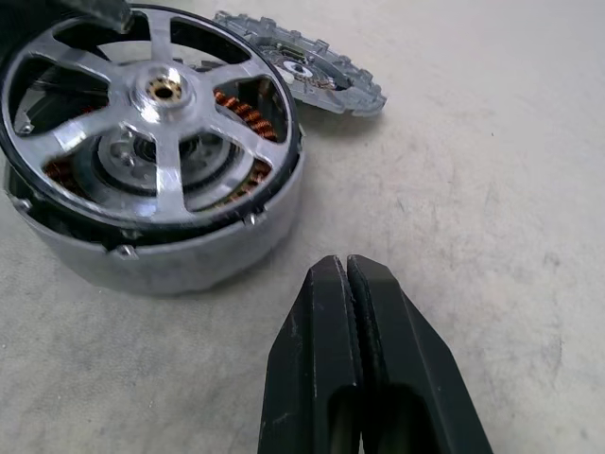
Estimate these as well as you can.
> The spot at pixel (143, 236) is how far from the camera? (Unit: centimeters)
8.8 centimeters
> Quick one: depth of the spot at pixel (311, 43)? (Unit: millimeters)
183 millimeters
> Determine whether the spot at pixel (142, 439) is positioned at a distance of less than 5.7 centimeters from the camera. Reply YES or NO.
NO
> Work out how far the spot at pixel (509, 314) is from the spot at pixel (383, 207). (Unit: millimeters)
62 millimeters
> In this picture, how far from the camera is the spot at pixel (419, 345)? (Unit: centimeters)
6.3 centimeters
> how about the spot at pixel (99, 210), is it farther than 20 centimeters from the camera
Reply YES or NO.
NO
